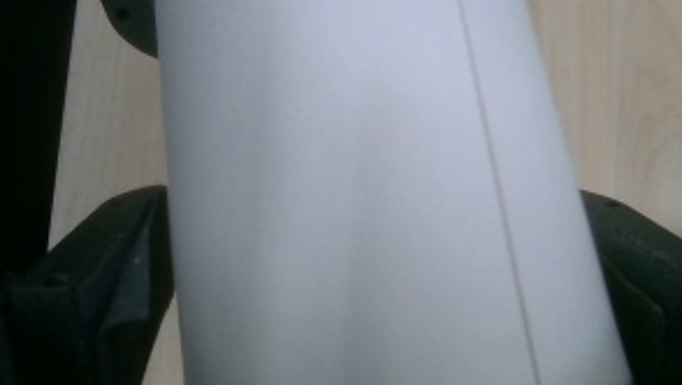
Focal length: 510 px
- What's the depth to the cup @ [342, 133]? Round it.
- around 0.06 m
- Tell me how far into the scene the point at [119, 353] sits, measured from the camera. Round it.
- around 0.07 m
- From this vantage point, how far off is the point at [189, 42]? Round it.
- around 0.07 m
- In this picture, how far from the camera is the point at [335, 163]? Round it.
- around 0.06 m
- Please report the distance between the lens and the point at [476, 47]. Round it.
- around 0.07 m
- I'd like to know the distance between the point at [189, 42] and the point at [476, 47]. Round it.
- around 0.04 m
